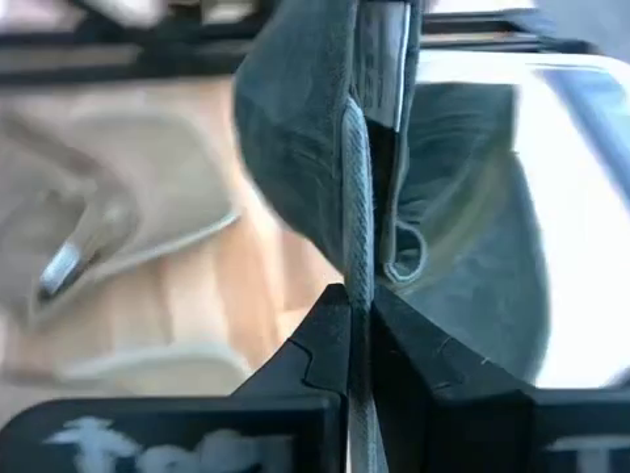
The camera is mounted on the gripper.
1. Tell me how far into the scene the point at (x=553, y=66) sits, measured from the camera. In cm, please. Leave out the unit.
58.6
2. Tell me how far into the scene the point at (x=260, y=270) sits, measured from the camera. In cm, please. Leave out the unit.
40.1
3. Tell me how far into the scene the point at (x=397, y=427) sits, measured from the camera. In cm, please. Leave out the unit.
7.8
